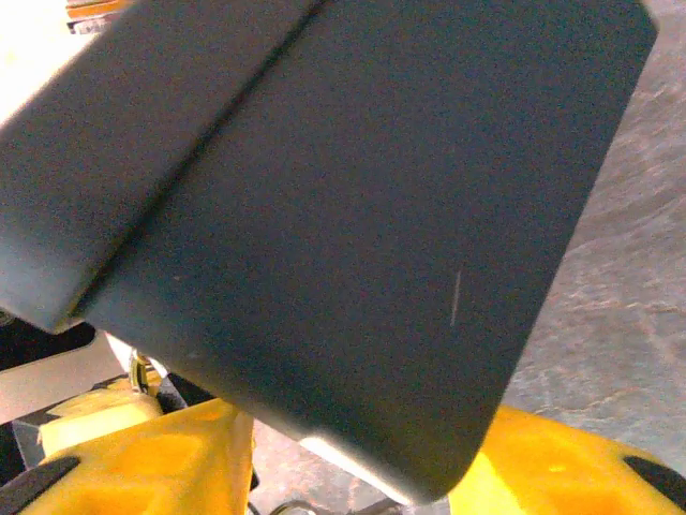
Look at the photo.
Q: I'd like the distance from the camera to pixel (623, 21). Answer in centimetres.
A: 7.9 centimetres
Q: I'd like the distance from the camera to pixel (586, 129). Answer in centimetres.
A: 7.4 centimetres
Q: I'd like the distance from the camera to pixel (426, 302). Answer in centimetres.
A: 6.3 centimetres
